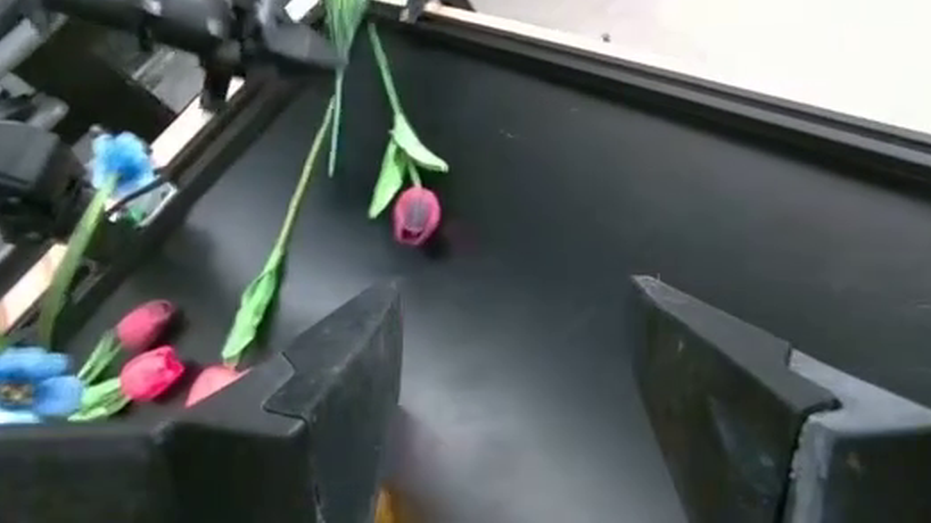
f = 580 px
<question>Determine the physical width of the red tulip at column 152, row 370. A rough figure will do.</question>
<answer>Roughly 0.04 metres.</answer>
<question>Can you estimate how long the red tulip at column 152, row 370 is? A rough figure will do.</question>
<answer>Roughly 0.05 metres.</answer>
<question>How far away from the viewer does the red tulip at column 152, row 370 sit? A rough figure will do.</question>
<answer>Roughly 0.46 metres.</answer>
